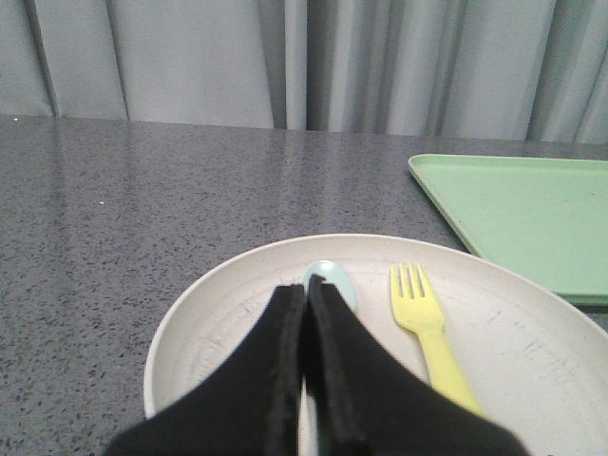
The spot at pixel (239, 197) and the fork located at (425, 322) are 21.2 centimetres apart.
Seen from the camera, the spot at pixel (239, 197) lies at a depth of 40.6 centimetres.
The direct distance between the spot at pixel (433, 386) and the plate located at (218, 305) works out to 10.8 centimetres.
The fork located at (425, 322) appears at a camera distance of 24.4 centimetres.
